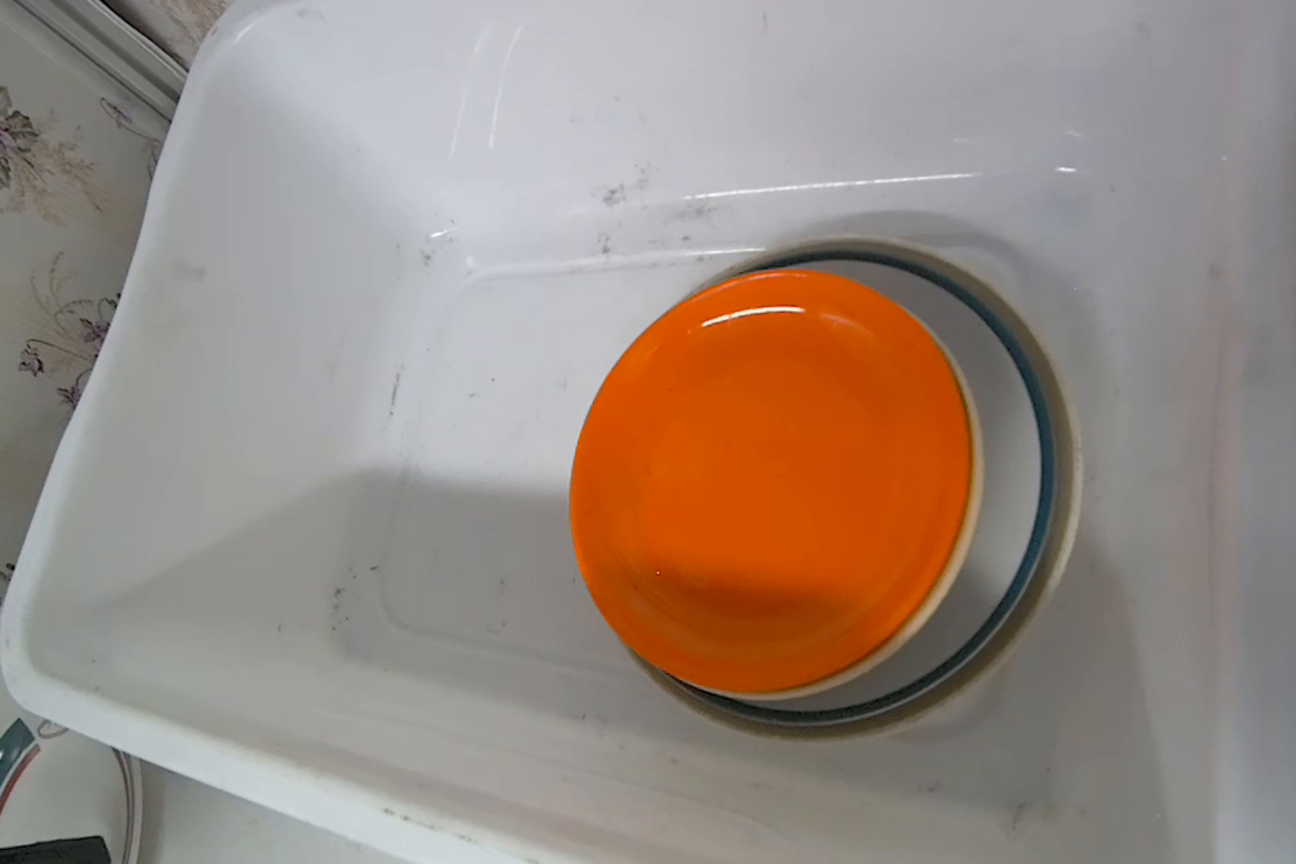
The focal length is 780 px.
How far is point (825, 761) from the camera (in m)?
0.311
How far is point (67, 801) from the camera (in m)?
0.494
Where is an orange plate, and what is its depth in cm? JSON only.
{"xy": [771, 479], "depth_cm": 29.6}
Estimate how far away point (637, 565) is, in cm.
30.8
